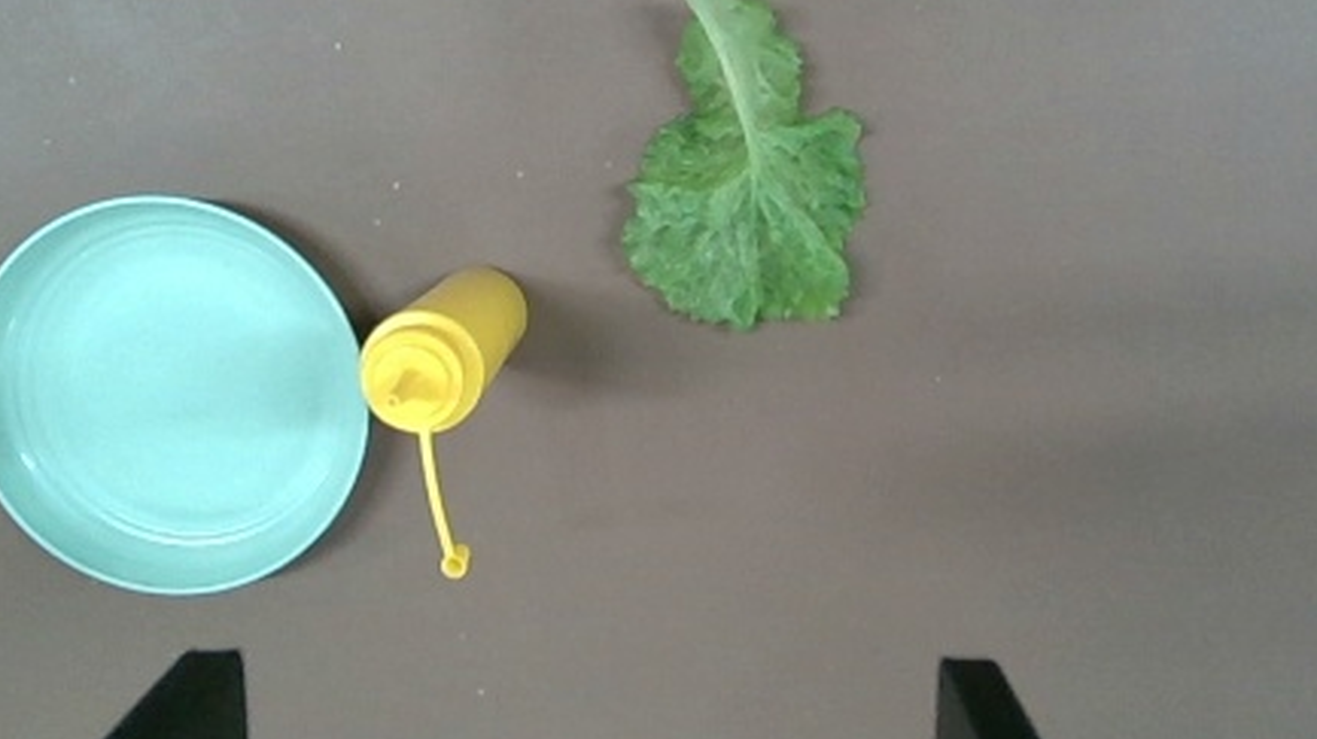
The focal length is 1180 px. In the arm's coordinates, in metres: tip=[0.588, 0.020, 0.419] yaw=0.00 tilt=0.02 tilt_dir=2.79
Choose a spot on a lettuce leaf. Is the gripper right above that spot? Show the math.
Lettuce leaf: pixel (749, 199)
Going straight down, the gripper lands at: (666, 287)
Offset right in the image ~ 0.041 m
Offset up in the image ~ 0.043 m
Image right, in the arm's axes = (cos(yaw), sin(yaw)) = (cos(0.00), sin(0.00)) = (1.000, 0.000)
Image up, in the arm's axes = (-sin(yaw), cos(yaw)) = (0.000, 1.000)
Move = offset right * image right + offset up * image up = 0.041 * (1.000, 0.000) + 0.043 * (0.000, 1.000) = (0.041, 0.043) m
Goal = tip + move = (0.588, 0.020) + (0.041, 0.043) = (0.629, 0.063) m
Length of the move = sqrt(0.041**2 + 0.043**2) = 0.059 m
Lined up (within 0.02 m)? 0.059 >= 0.02, so no
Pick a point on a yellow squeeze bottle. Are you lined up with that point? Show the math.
Yellow squeeze bottle: pixel (433, 357)
Going straight down, the gripper lands at: (666, 287)
Offset right in the image ~ -0.082 m
Offset up in the image ~ -0.005 m
Image right, in the arm's axes = (cos(yaw), sin(yaw)) = (cos(0.00), sin(0.00)) = (1.000, 0.000)
Image up, in the arm's axes = (-sin(yaw), cos(yaw)) = (0.000, 1.000)
Move = offset right * image right + offset up * image up = -0.082 * (1.000, 0.000) + (-0.005) * (0.000, 1.000) = (-0.082, -0.005) m
Goal = tip + move = (0.588, 0.020) + (-0.082, -0.005) = (0.506, 0.015) m
Length of the move = sqrt((-0.082)**2 + (-0.005)**2) = 0.082 m
Lined up (within 0.02 m)? 0.082 >= 0.02, so no
